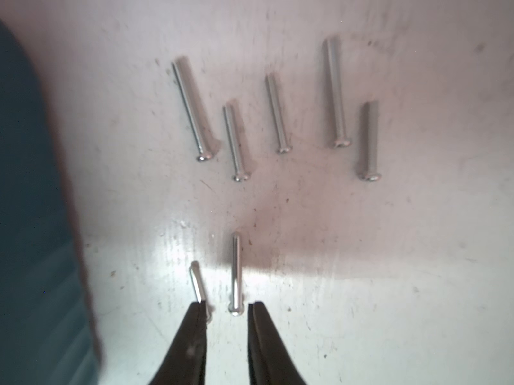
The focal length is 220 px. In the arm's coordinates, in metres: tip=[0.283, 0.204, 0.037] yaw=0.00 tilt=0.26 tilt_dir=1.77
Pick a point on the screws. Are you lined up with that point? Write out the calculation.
Screws: at (277, 113)
Where the gripper would land: (237, 280)
Error right in the picture: about 0.018 m
Error up in the picture: about 0.083 m
Picture right, in the arm's axes = (cos(yaw), sin(yaw)) = (cos(0.00), sin(0.00)) = (1.000, 0.000)
Picture up, in the arm's axes = (-sin(yaw), cos(yaw)) = (0.000, 1.000)
Move = error right * picture right + error up * picture up = 0.018 * (1.000, 0.000) + 0.083 * (0.000, 1.000) = (0.018, 0.083) m
Goal = tip + move = (0.283, 0.204) + (0.018, 0.083) = (0.301, 0.287) m
Length of the move = sqrt(0.018^2 + 0.083^2) = 0.085 m
Lined up (within 0.02 m)? 0.085 >= 0.02, so no
